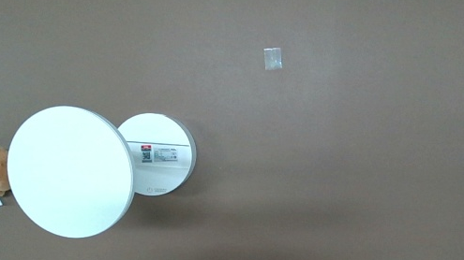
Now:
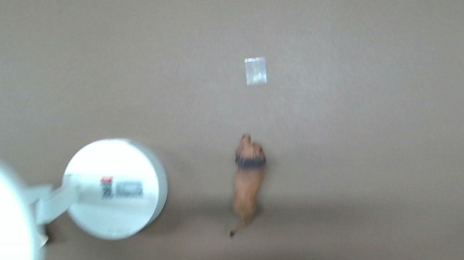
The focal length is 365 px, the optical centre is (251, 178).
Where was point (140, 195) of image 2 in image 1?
[174, 160]
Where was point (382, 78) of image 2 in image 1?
[376, 67]
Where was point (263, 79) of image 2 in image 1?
[279, 66]
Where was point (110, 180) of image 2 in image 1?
[149, 146]
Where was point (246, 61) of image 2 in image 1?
[264, 50]
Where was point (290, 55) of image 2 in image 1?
[301, 46]
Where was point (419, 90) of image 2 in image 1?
[405, 78]
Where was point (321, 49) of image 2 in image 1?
[327, 42]
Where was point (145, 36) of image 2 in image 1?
[180, 26]
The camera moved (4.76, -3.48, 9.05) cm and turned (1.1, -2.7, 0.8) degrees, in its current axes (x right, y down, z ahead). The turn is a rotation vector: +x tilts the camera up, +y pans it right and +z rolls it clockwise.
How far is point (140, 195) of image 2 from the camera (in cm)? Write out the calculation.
In image 1: (174, 160)
Lens distortion: small
Corrected for the turn = (174, 160) rotated by (-1.1, 2.7, -0.8) degrees = (192, 168)
Parallax in x = 192 - 140 = 52 px
Pixels from centre = 192 - 251 = -59 px
Depth = (focal length * move right - pixels from centre * move ahead) / parallax = (365 * 4.76 - (-59) * 9.05) / 52 = (1737.4 - (-533.95)) / 52 = 2271.35 / 52 = 43.7 cm
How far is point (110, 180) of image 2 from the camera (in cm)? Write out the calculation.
In image 1: (149, 146)
Lens distortion: small
Corrected for the turn = (149, 146) rotated by (-1.1, 2.7, -0.8) degrees = (167, 155)
Parallax in x = 167 - 110 = 57 px
Pixels from centre = 167 - 251 = -84 px
Depth = (focal length * move right - pixels from centre * move ahead) / parallax = (365 * 4.76 - (-84) * 9.05) / 57 = (1737.4 - (-760.2)) / 57 = 2497.6 / 57 = 43.8 cm
